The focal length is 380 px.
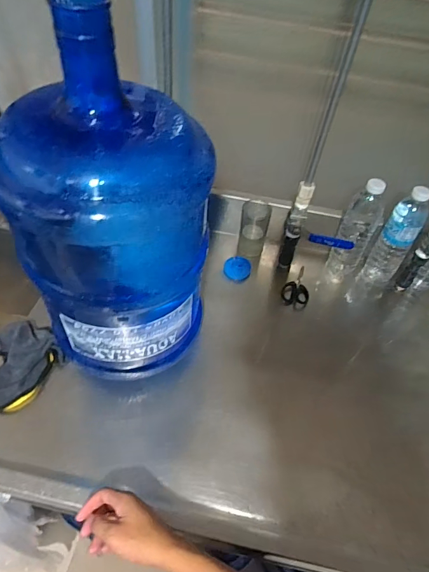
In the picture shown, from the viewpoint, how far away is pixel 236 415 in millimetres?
633

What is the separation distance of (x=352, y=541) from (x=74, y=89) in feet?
2.099

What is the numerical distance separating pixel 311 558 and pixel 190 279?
416mm

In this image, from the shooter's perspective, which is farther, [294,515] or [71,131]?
[294,515]

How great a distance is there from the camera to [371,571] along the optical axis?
0.485 metres

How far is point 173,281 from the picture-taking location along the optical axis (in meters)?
0.522

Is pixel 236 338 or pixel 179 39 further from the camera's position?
pixel 236 338

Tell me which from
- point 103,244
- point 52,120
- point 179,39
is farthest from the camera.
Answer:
point 179,39

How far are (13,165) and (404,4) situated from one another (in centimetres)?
81.7

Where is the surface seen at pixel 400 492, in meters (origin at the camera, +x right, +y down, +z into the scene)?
(0.272, 0.302, 0.542)

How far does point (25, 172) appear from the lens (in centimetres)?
39.9

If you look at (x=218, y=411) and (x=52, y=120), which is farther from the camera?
(x=218, y=411)

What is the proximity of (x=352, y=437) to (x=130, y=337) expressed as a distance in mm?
393

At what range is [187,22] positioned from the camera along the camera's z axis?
70.1 cm

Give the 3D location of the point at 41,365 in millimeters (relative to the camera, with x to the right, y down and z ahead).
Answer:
(-289, 134, 636)

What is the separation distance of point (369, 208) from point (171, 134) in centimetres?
42.4

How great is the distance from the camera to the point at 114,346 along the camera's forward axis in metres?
0.537

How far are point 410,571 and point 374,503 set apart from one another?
85 millimetres

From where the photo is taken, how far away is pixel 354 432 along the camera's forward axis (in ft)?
2.031

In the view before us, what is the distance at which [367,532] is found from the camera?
1.666ft

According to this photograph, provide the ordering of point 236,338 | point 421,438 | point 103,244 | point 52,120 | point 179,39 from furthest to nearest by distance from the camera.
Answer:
point 236,338 → point 179,39 → point 421,438 → point 103,244 → point 52,120

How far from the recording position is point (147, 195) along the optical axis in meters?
0.464

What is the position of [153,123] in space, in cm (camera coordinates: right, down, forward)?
(-6.6, -17.5, 43.0)
